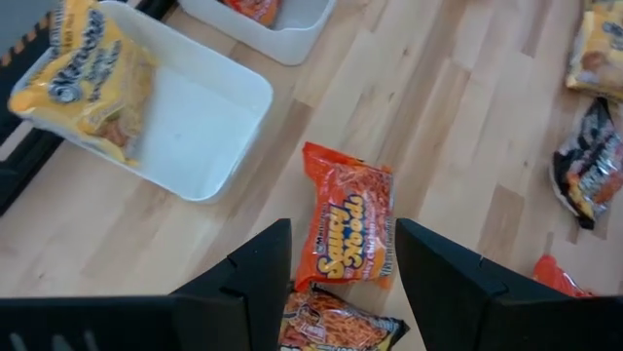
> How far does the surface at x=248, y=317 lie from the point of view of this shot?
6.0 centimeters
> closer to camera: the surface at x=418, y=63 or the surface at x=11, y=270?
The surface at x=11, y=270
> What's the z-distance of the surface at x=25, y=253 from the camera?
31.1 centimeters
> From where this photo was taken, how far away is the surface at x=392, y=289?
36.6 centimeters
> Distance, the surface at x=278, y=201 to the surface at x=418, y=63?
28.3 centimeters
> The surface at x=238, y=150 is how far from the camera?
37.2 centimeters
